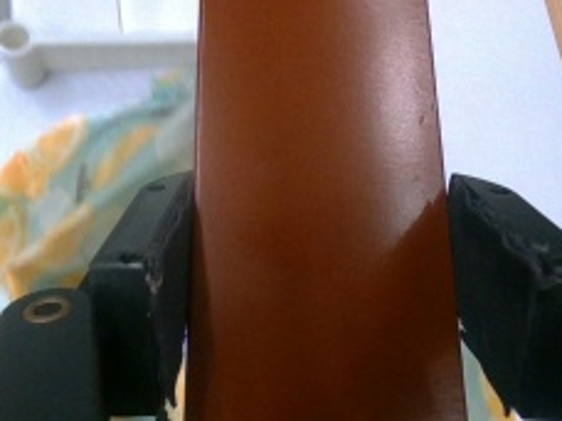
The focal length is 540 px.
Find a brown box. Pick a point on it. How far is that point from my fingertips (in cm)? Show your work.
Where the fingertips would meet: pixel (310, 222), depth ≈ 11.2 cm
Brown box: pixel (314, 178), depth ≈ 8.7 cm
Ahead = object depth − fingertip depth = 8.7 − 11.2 = -2.5 cm
Right of the fingertips ≈ -0.1 cm
Down from the fingertips ≈ -0.9 cm
Distance = √(ahead² + right² + down²) = √((-2.5)² + (-0.1)² + (-0.9)²) = 2.7 cm
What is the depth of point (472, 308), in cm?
8.3
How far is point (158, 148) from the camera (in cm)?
18.5
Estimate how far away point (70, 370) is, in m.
0.055
